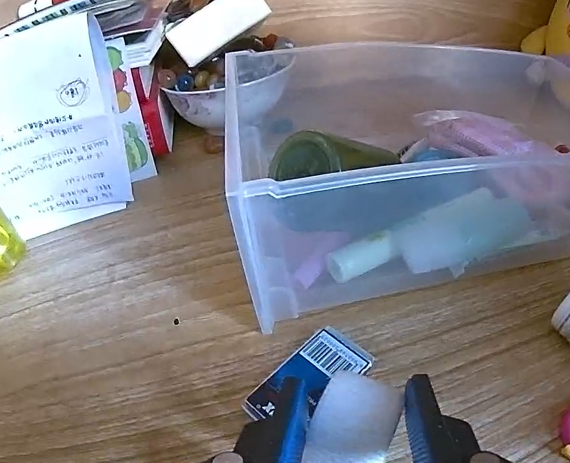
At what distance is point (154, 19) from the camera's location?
229 mm

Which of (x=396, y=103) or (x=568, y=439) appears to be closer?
(x=568, y=439)

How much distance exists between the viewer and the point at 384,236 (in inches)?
5.96

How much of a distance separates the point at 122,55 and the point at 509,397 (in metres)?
0.29

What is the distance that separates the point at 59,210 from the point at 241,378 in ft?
0.62

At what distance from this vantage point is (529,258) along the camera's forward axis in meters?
0.18

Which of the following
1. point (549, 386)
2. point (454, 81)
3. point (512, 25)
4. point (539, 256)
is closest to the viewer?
point (549, 386)

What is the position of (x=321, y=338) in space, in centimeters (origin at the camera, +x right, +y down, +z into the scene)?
(1.5, 4.5, 16.1)

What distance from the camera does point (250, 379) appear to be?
15.9cm

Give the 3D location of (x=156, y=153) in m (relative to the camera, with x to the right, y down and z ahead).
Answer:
(-0.096, -0.059, 0.281)

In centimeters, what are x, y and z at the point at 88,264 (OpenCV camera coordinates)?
(-12.3, 1.6, 22.5)

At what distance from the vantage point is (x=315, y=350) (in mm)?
157

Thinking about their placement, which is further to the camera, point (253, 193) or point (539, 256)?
point (539, 256)

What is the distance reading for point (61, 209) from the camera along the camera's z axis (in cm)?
25.2

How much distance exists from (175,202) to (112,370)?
0.12m

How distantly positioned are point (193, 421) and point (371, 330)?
0.09 metres

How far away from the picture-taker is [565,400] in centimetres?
12.8

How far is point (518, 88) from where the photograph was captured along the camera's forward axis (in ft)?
0.90

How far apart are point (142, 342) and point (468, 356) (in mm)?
151

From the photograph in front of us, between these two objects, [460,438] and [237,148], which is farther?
[237,148]

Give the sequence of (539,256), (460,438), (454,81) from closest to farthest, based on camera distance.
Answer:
(460,438) < (539,256) < (454,81)

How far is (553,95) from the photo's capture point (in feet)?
0.85

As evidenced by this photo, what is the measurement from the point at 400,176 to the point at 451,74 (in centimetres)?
18.9
